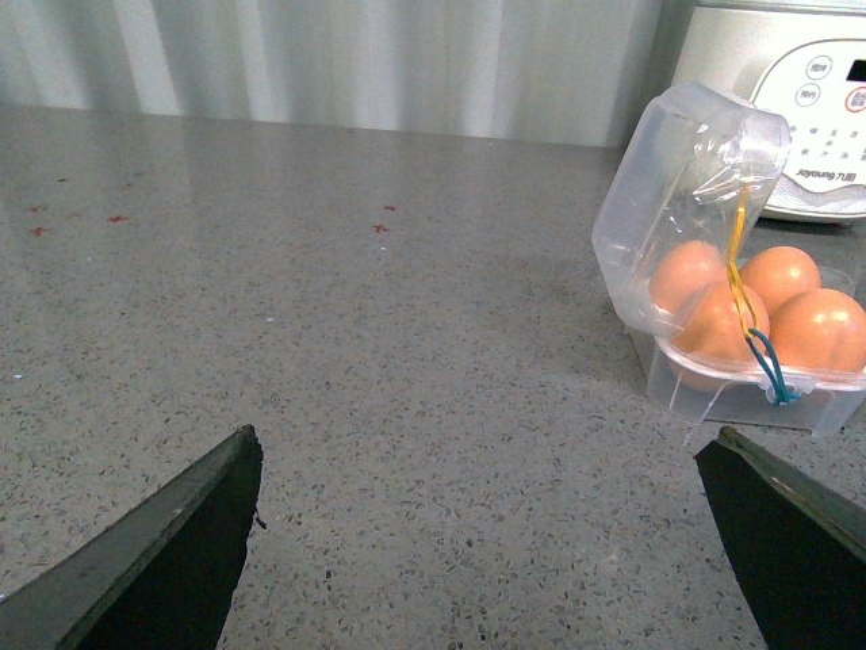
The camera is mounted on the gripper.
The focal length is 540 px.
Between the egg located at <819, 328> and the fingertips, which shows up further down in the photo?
The fingertips
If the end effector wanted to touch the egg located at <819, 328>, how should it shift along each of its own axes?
16.2cm to the right, 4.7cm down and 12.7cm forward
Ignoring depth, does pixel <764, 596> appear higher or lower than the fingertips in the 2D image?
Lower
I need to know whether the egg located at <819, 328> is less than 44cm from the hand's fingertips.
Yes
